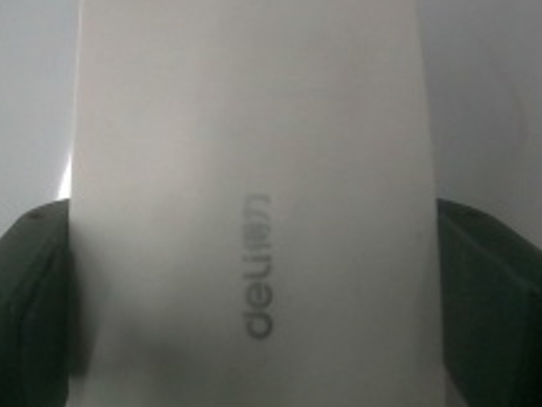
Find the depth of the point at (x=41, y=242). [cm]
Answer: 7.7 centimeters.
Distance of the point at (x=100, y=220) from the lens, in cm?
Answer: 8.4 centimeters.
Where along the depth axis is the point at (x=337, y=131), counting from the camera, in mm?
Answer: 92 millimeters.
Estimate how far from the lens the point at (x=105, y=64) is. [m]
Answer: 0.089 meters.
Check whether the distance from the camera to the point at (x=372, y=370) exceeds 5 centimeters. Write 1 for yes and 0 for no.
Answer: 1
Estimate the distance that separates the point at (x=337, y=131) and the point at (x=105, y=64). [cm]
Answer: 4.0 centimeters.
